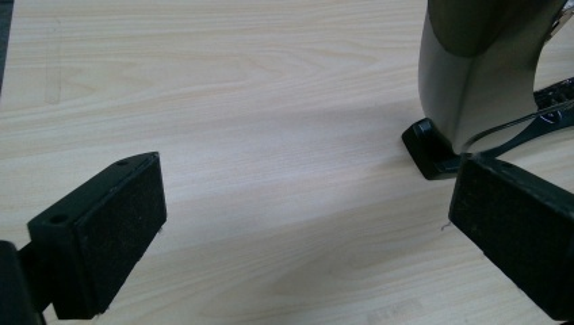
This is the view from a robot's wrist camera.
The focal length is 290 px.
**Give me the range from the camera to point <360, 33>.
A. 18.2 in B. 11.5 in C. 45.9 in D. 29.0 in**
B

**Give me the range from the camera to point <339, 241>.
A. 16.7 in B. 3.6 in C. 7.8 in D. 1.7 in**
C

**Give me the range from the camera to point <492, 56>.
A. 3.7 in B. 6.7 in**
A

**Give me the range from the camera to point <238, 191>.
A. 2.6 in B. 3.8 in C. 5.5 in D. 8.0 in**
D

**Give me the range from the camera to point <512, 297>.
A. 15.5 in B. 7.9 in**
B

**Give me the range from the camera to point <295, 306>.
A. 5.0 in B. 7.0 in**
B

